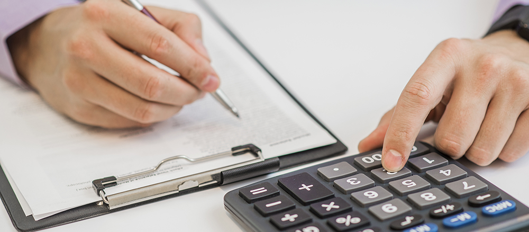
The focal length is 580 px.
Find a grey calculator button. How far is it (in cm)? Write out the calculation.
Location: (428, 198)
Opposite edges: (408, 200), (449, 196)
Span in the image = sqrt((449 - 408)^2 + (200 - 196)^2) = 41 px
Actual span: about 2.4 cm
Distance from the camera = focal length * actual span / span in the image = 580 * 2.4 / 41 = 34.0 cm
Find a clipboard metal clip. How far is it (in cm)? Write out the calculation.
Location: (174, 182)
Opposite edges: (98, 195), (262, 153)
Span in the image = sqrt((262 - 98)^2 + (195 - 153)^2) = 169 px
Actual span: about 10.5 cm
Distance from the camera = focal length * actual span / span in the image = 580 * 10.5 / 169 = 36.0 cm
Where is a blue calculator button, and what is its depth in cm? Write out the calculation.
Location: (460, 220)
Opposite edges: (443, 224), (477, 215)
Span in the image = sqrt((477 - 443)^2 + (224 - 215)^2) = 35 px
Actual span: about 1.9 cm
Distance from the camera = focal length * actual span / span in the image = 580 * 1.9 / 35 = 31.5 cm
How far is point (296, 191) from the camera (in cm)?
34.1
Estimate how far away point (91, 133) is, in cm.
44.3
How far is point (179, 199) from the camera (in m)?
0.37
